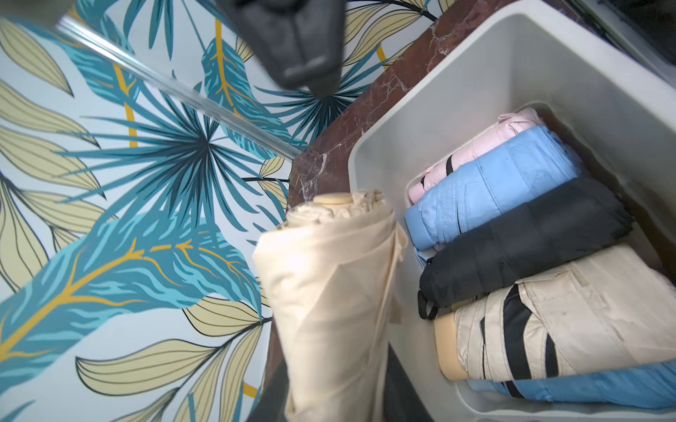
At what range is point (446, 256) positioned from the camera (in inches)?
8.94

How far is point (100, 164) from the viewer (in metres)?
0.529

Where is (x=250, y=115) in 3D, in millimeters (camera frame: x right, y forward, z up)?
(-283, 773, 291)

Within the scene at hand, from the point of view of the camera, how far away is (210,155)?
0.707 metres

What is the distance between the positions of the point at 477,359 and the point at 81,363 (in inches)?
24.36

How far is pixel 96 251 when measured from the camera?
475 mm

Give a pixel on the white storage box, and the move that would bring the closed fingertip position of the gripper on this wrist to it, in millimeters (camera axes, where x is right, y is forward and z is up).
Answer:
(475, 72), offset (139, 144, 180)

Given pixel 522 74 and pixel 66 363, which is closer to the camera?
pixel 522 74

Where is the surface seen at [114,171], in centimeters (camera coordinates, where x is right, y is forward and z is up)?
(-51.0, 54.0, 8.2)

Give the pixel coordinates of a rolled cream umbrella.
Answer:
(336, 277)

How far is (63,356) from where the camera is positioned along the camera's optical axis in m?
0.403

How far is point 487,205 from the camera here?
0.753 feet

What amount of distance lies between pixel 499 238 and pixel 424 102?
0.154 meters

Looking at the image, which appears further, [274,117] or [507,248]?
[274,117]

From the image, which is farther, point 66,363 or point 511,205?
point 66,363

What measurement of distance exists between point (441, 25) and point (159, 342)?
0.846 metres

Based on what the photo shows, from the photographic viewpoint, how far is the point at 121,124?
583 millimetres

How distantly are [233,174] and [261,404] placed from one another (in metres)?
0.754

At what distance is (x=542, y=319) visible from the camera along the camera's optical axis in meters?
0.166
